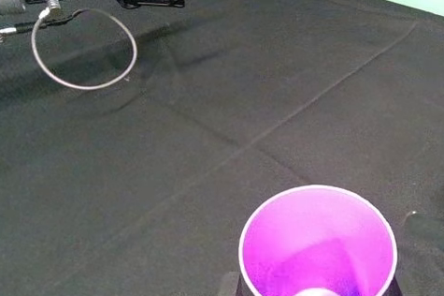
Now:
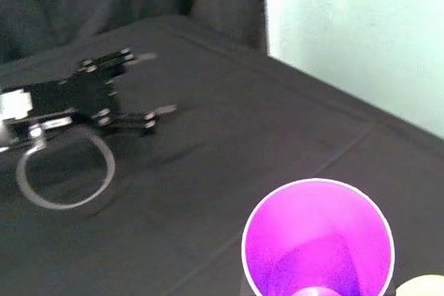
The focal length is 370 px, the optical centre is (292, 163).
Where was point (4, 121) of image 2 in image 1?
out of view
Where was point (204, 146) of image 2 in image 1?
[232, 48]
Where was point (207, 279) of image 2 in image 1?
[253, 160]
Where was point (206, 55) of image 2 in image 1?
out of view
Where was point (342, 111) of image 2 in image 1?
[381, 13]
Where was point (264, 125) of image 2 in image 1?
[297, 29]
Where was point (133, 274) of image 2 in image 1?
[165, 160]
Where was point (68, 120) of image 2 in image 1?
out of view
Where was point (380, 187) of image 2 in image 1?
[437, 73]
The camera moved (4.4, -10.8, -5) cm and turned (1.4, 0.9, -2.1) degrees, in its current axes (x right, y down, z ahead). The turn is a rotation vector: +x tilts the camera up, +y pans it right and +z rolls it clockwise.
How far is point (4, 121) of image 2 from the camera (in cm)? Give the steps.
In image 1: out of view, so can't triangulate
Estimated depth: about 33.3 cm
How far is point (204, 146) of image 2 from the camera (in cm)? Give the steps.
In image 1: (232, 48)
Lens distortion: small
Corrected for the turn = (232, 48) rotated by (-1.4, -0.9, 2.1) degrees = (231, 55)
Disparity in y = 55 - 146 = -91 px
Pixels from centre = 55 - 163 = -108 px
Depth = (focal length * move down - pixels from centre * move ahead) / disparity = (370 * (-10.8) - (-108) * (-5)) / (-91) = (-3996 - 540) / (-91) = -4536 / (-91) = 49.8 cm
